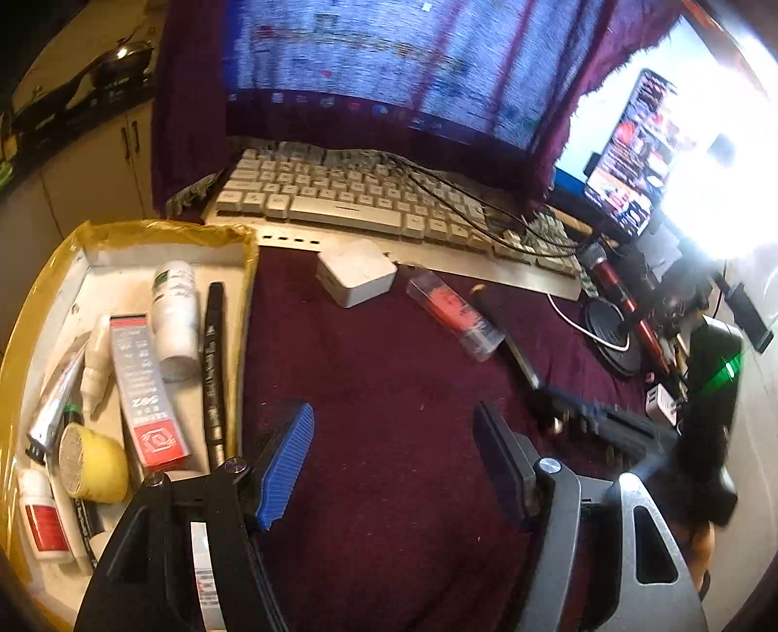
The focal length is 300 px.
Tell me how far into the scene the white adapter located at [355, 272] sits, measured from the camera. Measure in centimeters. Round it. 21
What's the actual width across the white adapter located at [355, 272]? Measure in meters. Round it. 0.05
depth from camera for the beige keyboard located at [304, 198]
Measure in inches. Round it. 10
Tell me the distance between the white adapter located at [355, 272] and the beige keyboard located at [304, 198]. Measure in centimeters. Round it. 10
